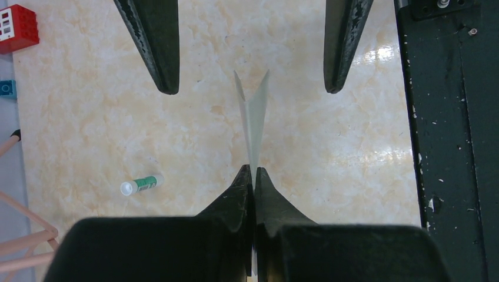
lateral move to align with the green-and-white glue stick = 170 mm to the left
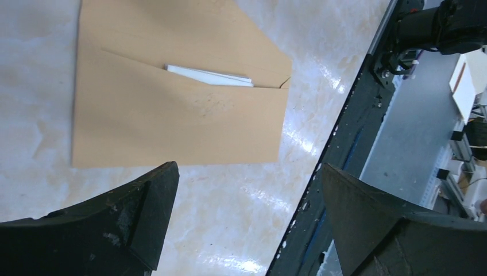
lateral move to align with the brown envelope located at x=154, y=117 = 84 mm to the left
